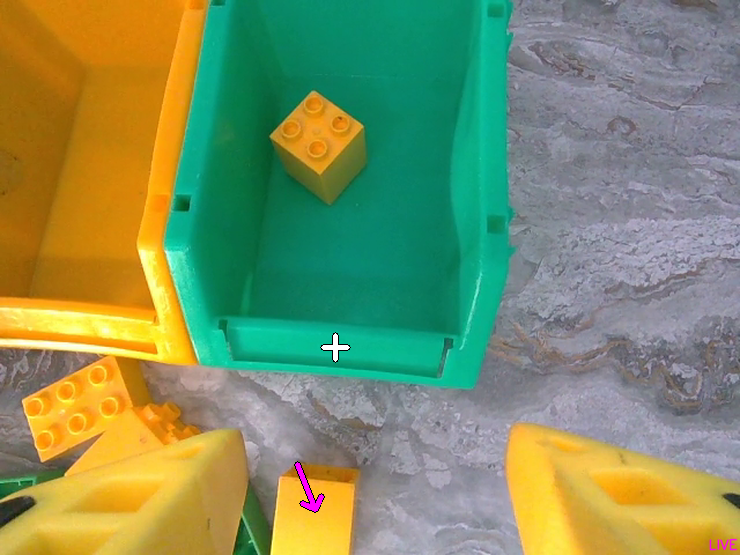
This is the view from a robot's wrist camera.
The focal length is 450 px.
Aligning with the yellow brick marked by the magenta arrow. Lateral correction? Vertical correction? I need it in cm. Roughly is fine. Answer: left: 2cm; down: 9cm
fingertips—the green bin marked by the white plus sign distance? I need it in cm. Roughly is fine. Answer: 10cm
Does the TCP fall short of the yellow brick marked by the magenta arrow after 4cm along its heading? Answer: yes
